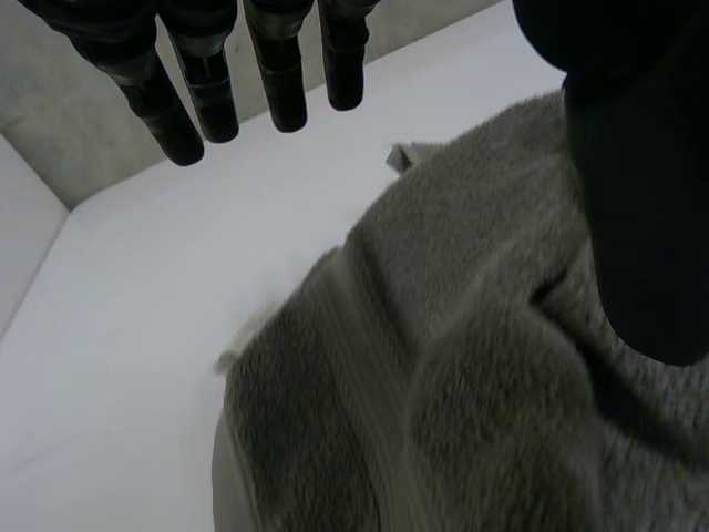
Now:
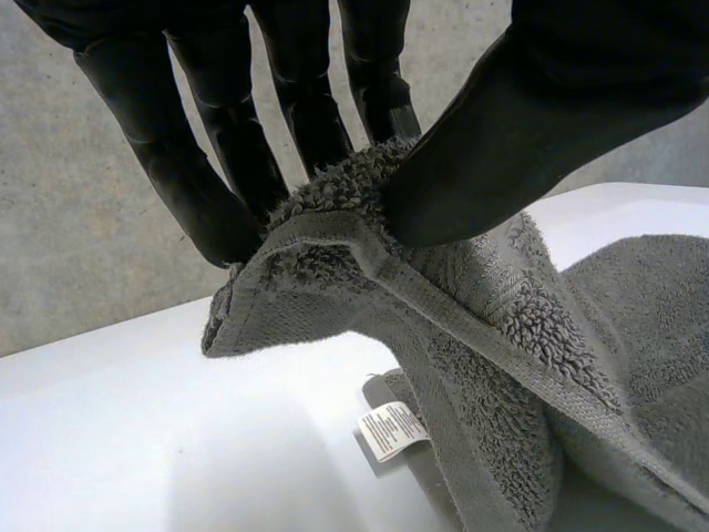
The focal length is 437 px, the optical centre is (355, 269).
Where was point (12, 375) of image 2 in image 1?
[128, 193]
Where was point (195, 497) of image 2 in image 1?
[319, 228]
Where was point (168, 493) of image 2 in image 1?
[297, 230]
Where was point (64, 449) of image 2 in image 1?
[199, 224]
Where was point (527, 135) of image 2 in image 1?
on the gripper
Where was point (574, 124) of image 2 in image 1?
on the gripper
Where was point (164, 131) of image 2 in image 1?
moved
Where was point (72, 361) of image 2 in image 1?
[173, 176]
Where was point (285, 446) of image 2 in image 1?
[383, 187]
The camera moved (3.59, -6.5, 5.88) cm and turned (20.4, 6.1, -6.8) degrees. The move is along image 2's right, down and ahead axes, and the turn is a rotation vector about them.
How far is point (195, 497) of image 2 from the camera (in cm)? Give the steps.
Same point in image 1: (319, 228)
Lens distortion: small
With the camera's turn undone = (319, 228) rotated by (-20.4, -6.1, 6.8) degrees = (265, 380)
Shift in y = 380 - 497 = -117 px
Pixels from centre = 380 - 269 = 111 px
Depth = (focal length * move down - pixels from centre * move ahead) / shift = (437 * (-6.5) - 111 * 5.88) / (-117) = (-2840.5 - 652.68) / (-117) = -3493.18 / (-117) = 29.9 cm
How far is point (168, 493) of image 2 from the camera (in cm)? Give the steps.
Same point in image 1: (297, 230)
Lens distortion: small
With the camera's turn undone = (297, 230) rotated by (-20.4, -6.1, 6.8) degrees = (242, 379)
Shift in y = 379 - 493 = -114 px
Pixels from centre = 379 - 269 = 110 px
Depth = (focal length * move down - pixels from centre * move ahead) / shift = (437 * (-6.5) - 110 * 5.88) / (-114) = (-2840.5 - 646.8) / (-114) = -3487.3 / (-114) = 30.6 cm
